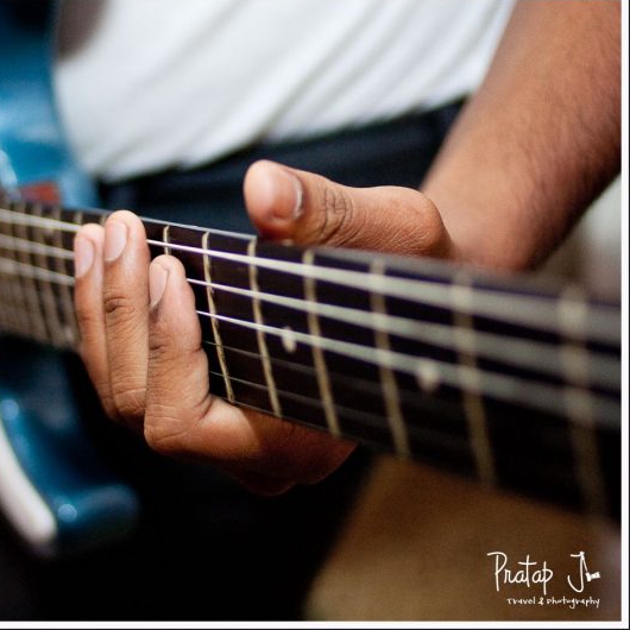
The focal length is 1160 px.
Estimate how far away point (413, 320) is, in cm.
30.4
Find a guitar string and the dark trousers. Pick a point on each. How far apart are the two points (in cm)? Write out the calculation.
Guitar string: pixel (359, 282), depth ≈ 31.0 cm
Dark trousers: pixel (191, 501), depth ≈ 52.4 cm
Difference in the image plane ≈ 10.1 cm
Depth difference = 52.4 - 31.0 = 21.4 cm
Distance = sqrt(difference in the image plane^2 + depth difference^2) = sqrt(10.1^2 + 21.4^2) = 23.7 cm
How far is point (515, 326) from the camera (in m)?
0.29
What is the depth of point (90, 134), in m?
0.50
